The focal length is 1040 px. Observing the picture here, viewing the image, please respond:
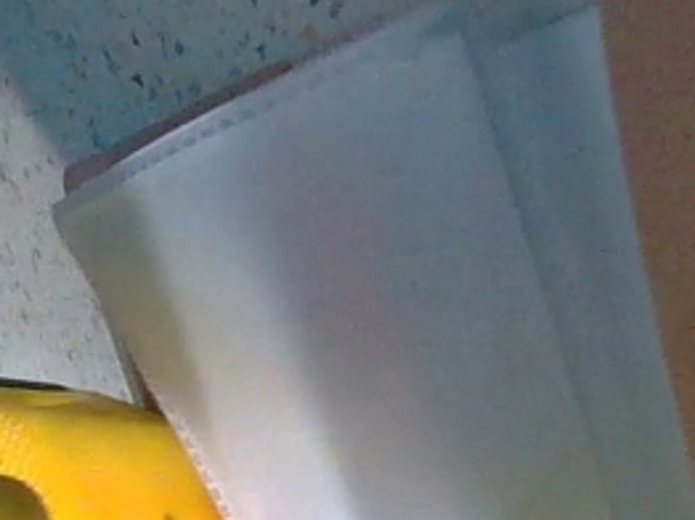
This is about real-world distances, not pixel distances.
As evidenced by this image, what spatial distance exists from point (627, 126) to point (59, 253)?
5.17 inches

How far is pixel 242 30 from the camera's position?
11.1 centimetres

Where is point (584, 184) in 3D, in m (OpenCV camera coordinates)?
(0.015, -0.005, 0.066)

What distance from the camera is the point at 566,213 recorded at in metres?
0.067

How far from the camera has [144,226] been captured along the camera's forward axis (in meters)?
0.106

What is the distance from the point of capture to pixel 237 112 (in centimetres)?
8.6

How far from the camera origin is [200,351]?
0.339 feet

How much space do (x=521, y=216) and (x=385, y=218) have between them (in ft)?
0.036

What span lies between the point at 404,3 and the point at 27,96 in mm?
98

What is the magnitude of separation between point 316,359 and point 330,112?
2.0cm

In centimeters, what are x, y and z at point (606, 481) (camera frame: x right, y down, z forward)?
(1.8, 1.5, 6.9)

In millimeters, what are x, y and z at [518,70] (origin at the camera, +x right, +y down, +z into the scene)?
(11, -12, 68)

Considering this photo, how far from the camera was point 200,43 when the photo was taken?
0.119 m

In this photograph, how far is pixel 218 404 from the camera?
0.103 meters

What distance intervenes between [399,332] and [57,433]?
0.053 metres

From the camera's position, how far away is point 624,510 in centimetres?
6.9

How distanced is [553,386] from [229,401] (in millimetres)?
40

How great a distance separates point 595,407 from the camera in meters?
0.068
